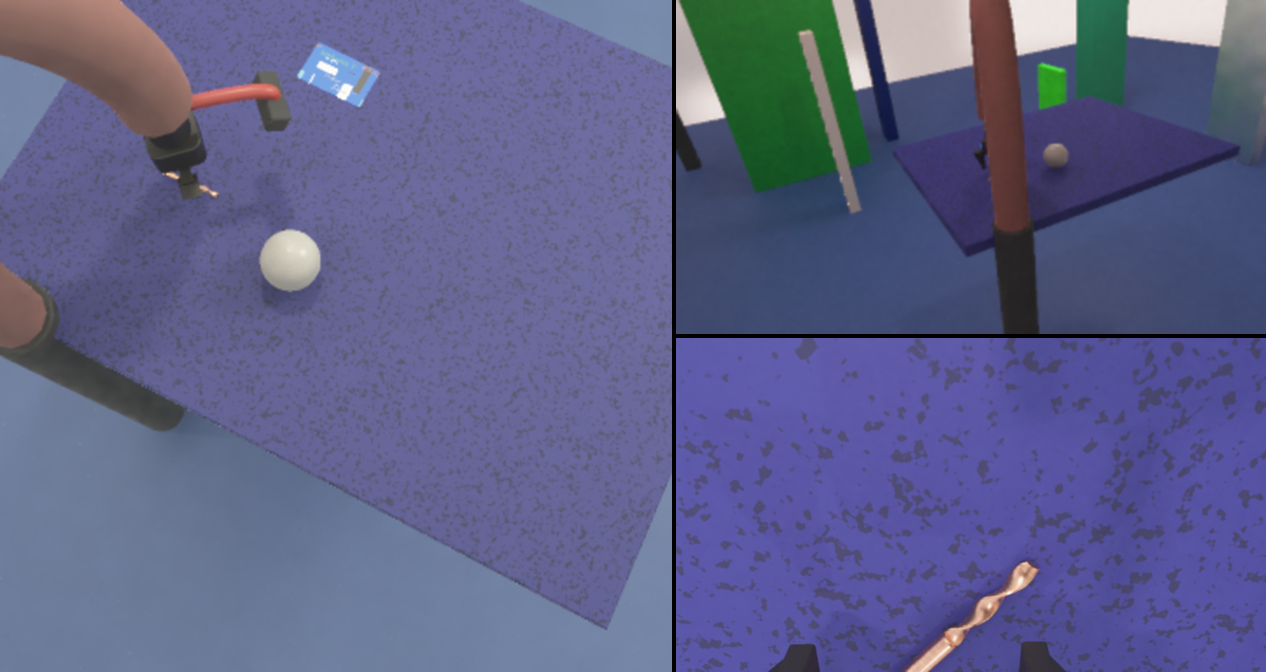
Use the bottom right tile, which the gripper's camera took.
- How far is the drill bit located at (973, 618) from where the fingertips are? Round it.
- 2cm
